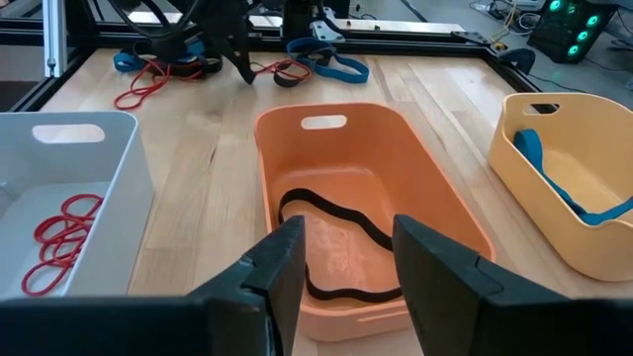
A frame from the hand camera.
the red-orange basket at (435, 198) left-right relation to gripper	Right.
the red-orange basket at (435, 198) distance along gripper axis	5.6 inches.
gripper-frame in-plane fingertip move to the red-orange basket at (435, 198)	3.4 inches to the right, 2.0 inches down.
